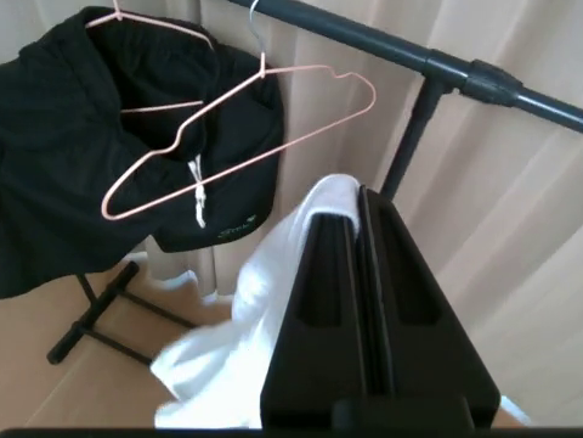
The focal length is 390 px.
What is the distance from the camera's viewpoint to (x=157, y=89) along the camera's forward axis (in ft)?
2.034

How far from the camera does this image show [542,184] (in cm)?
67.8

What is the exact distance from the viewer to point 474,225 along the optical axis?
81.2 cm

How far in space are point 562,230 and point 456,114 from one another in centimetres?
31.2

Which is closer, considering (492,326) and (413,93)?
(413,93)

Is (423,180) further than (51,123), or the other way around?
(423,180)

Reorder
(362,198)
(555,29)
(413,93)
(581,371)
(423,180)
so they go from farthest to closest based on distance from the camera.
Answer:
(581,371), (423,180), (413,93), (555,29), (362,198)

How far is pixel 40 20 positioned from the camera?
2.936ft

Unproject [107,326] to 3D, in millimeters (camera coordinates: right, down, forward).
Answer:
(-609, 360, 1375)

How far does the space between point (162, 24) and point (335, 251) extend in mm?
544

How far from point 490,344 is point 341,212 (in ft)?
3.823

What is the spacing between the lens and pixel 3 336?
1.323 meters

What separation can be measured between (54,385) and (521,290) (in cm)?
134.9

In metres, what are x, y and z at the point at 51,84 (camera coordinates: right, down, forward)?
(-0.301, -0.170, 0.526)

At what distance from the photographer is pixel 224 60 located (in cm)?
59.9

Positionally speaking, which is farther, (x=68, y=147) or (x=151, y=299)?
(x=151, y=299)

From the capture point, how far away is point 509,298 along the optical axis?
91.6 centimetres

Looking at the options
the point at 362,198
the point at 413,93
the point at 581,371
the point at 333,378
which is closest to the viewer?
the point at 333,378

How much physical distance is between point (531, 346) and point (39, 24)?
1411mm

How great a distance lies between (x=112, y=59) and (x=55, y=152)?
151 millimetres

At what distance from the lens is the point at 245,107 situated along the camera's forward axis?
64.3cm

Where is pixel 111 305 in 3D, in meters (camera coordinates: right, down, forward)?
(-0.617, 0.301, 1.422)

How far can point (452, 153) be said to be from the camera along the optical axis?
75.4 cm
